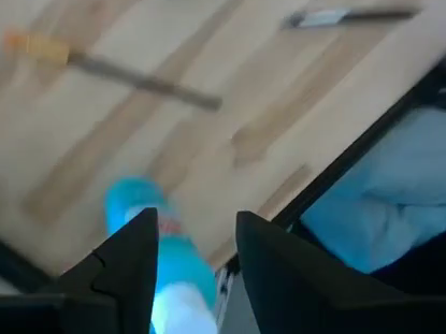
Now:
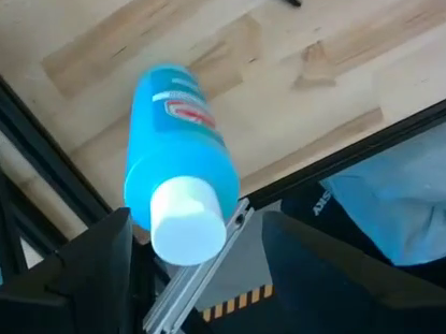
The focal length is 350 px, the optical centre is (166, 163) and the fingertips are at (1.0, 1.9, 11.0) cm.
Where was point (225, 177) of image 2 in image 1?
[202, 274]
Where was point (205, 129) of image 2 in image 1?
[176, 237]
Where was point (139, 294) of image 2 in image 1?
out of view
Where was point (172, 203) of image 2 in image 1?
[170, 310]
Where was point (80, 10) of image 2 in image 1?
[43, 149]
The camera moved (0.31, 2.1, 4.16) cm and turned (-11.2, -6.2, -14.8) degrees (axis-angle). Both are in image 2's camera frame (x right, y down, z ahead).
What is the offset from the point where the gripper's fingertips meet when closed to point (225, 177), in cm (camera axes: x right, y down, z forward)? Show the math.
Same point in image 1: (202, 274)
Lens distortion: small
Without the rotation = (202, 274) rotated by (11.2, 6.2, 14.8) degrees = (218, 214)
Disparity in y = 214 − 177 = 37 px
Pixels from centre = 214 − 163 = 51 px
Depth = (focal length × move down − pixels from centre × move ahead) / disparity = (350 × 2.1 − 51 × 4.16) / 37 = (735 − 212.16) / 37 = 522.84 / 37 = 14.1 cm
Right of the camera = (x − centre x) × depth / focal length = (225 − 166) × 14.1 / 350 = 2.4 cm
Down from the camera = (y − centre y) × depth / focal length = (177 − 163) × 14.1 / 350 = 0.6 cm
From the fingertips = (right, down, depth) − fingertips = (2.4, 0.6, 14.1) − (1.0, 1.9, 11.0) = (1.4, -1.3, 3.1) cm
If I closed now, would that point be between the fingertips? no
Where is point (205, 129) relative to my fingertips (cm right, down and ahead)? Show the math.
Same point in image 1: (176, 237)
Lens distortion: small
Without the rotation = (176, 237) rotated by (11.2, 6.2, 14.8) degrees = (203, 173)
Disparity in y = 173 − 129 = 44 px
Pixels from centre = 173 − 163 = 10 px
Depth = (focal length × move down − pixels from centre × move ahead) / disparity = (350 × 2.1 − 10 × 4.16) / 44 = (735 − 41.6) / 44 = 693.4 / 44 = 15.8 cm
Right of the camera = (x − centre x) × depth / focal length = (205 − 166) × 15.8 / 350 = 1.8 cm
Down from the camera = (y − centre y) × depth / focal length = (129 − 163) × 15.8 / 350 = -1.5 cm
From the fingertips = (right, down, depth) − fingertips = (1.8, -1.5, 15.8) − (1.0, 1.9, 11.0) = (0.8, -3.4, 4.8) cm
If I closed now, would that point be between the fingertips? no
